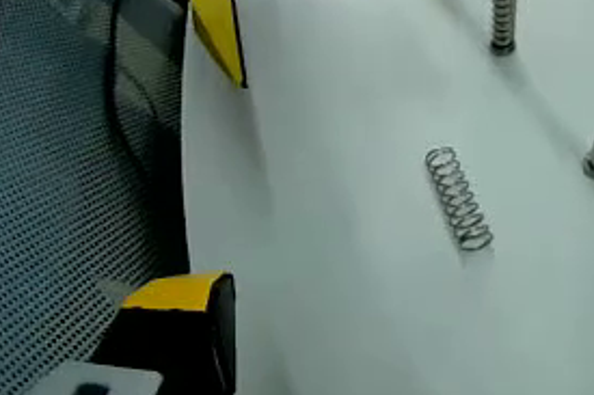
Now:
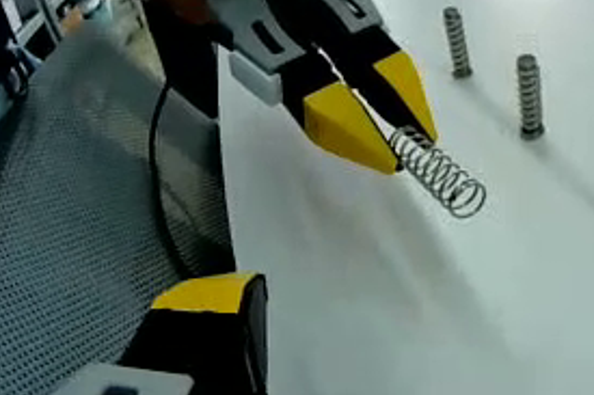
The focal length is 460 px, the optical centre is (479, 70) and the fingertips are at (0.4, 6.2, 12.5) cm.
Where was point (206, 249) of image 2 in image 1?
[159, 134]
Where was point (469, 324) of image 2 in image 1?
[412, 245]
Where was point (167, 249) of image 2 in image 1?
[116, 139]
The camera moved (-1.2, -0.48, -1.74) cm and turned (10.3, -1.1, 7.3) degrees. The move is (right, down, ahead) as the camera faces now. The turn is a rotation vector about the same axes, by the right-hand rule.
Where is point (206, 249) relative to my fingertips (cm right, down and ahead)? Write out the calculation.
Same point in image 1: (159, 134)
Lens distortion: too large to triangulate
Depth ≈ 26.9 cm
Right of the camera ≈ -19.6 cm
Down from the camera ≈ 12.9 cm
From the fingertips = (right, down, depth) - fingertips = (-19.6, 12.9, 26.9) - (0.4, 6.2, 12.5) = (-20.0, 6.7, 14.4) cm
Between the fingers? no
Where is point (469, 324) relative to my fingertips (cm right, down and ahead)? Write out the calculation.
Same point in image 1: (412, 245)
Lens distortion: too large to triangulate
Depth ≈ 19.8 cm
Right of the camera ≈ -0.5 cm
Down from the camera ≈ 12.3 cm
From the fingertips = (right, down, depth) - fingertips = (-0.5, 12.3, 19.8) - (0.4, 6.2, 12.5) = (-0.9, 6.1, 7.3) cm
Between the fingers? no
